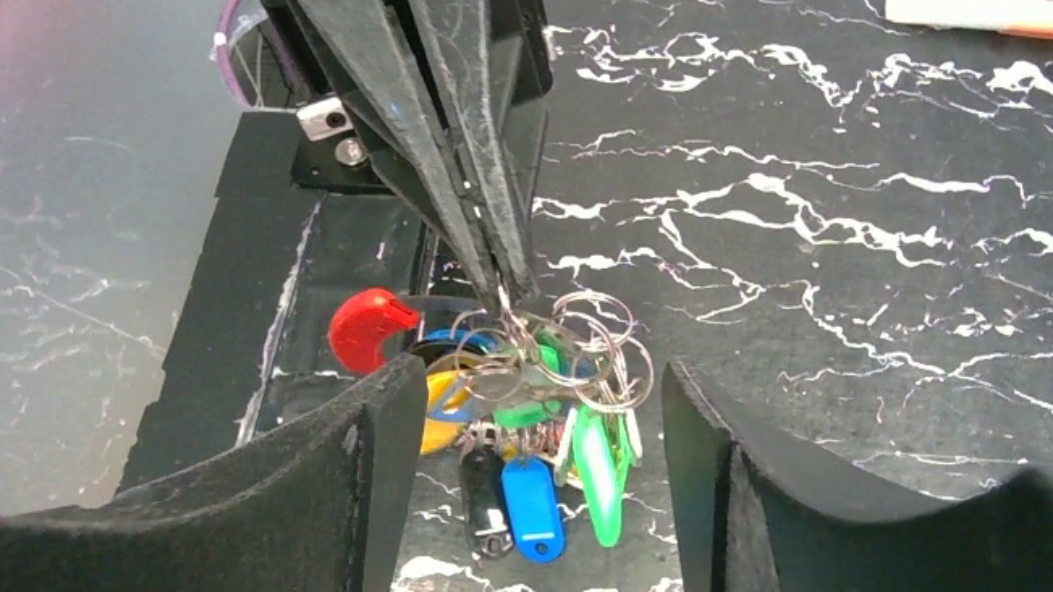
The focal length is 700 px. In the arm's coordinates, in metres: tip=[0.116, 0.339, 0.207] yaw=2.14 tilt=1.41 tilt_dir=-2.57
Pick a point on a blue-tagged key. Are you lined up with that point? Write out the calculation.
Blue-tagged key: pixel (526, 481)
Spot straight below the gripper: (557, 537)
Error right in the image ≈ -0.013 m
Error up in the image ≈ 0.022 m
Image right, in the arm's axes = (cos(yaw), sin(yaw)) = (cos(2.14), sin(2.14)) = (-0.539, 0.842)
Image up, in the arm's axes = (-sin(yaw), cos(yaw)) = (-0.842, -0.539)
Move = error right × image right + error up × image up = -0.013 × (-0.539, 0.842) + 0.022 × (-0.842, -0.539) = (-0.012, -0.023) m
Target = tip + move = (0.116, 0.339) + (-0.012, -0.023) = (0.104, 0.316) m
Distance to move = √((-0.012)² + (-0.023)²) = 0.026 m
Lined up (within 0.02 m)? 0.026 ≥ 0.02, so no
